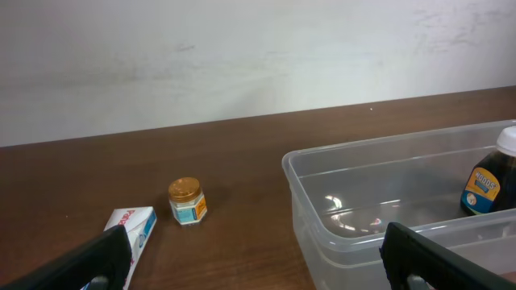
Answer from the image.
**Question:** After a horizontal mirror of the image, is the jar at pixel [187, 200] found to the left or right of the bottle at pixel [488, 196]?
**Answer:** right

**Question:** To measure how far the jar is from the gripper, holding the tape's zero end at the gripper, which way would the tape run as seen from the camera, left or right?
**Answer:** left

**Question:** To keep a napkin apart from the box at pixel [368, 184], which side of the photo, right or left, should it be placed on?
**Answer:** left

